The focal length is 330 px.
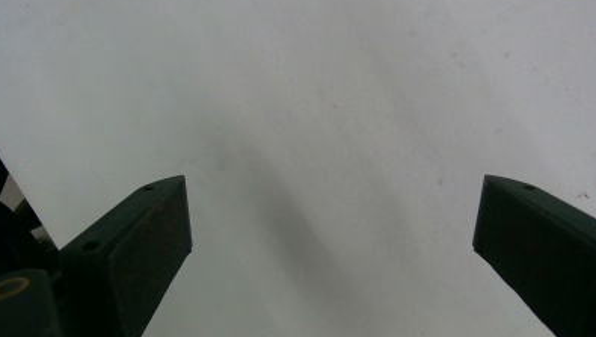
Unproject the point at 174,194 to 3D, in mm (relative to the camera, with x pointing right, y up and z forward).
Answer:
(-33, -7, 88)

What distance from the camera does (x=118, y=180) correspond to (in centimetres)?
15.2

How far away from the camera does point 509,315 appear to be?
0.489 ft

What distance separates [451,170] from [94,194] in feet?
0.543

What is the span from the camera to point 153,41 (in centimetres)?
15.1

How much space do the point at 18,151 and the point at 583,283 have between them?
20.7 centimetres

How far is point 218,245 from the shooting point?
0.151 meters

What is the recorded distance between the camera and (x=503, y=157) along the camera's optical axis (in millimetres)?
149

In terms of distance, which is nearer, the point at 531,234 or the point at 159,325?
the point at 531,234

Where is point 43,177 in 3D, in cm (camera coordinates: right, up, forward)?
(-11.8, -0.4, 15.2)

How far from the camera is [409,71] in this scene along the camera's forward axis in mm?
149

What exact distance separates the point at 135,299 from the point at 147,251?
1.0 centimetres

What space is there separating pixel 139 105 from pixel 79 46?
0.039 meters

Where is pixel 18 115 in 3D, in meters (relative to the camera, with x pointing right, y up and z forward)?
(-0.129, 0.024, 0.152)

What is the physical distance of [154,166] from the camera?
15.1cm

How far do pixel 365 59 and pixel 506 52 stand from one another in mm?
64

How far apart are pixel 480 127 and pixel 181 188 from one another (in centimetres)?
13.1

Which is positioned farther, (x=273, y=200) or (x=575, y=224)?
(x=273, y=200)

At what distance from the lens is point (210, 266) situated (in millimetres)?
151

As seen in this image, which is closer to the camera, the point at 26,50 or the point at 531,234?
the point at 531,234

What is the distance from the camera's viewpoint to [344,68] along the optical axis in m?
0.150
